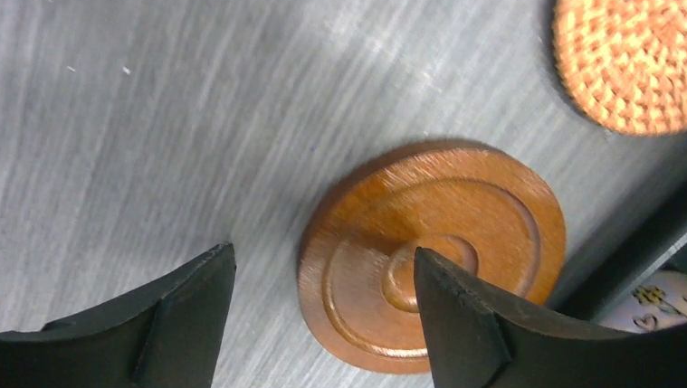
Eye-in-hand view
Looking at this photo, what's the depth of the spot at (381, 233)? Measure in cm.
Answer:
14.7
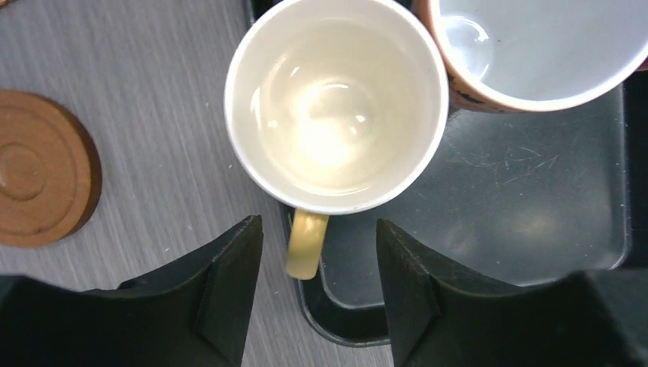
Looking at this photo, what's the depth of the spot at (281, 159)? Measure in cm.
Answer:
12.4
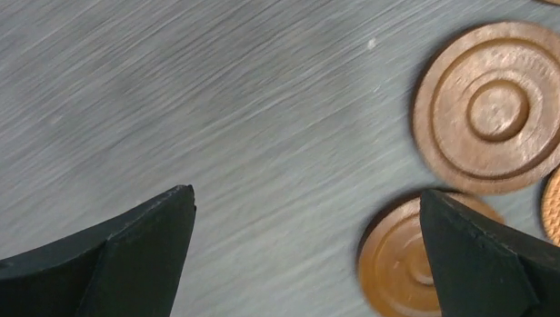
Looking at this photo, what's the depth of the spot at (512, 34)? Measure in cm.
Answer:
22.2
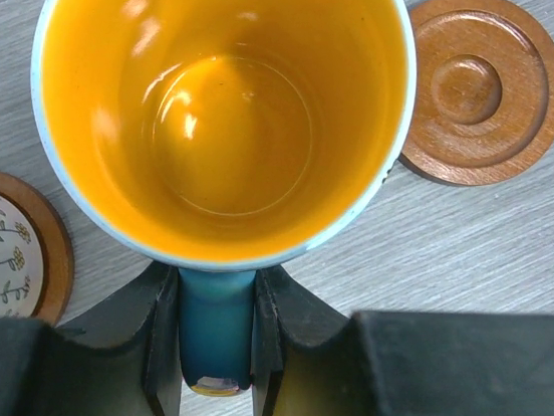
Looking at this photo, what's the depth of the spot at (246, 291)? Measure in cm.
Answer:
11.2
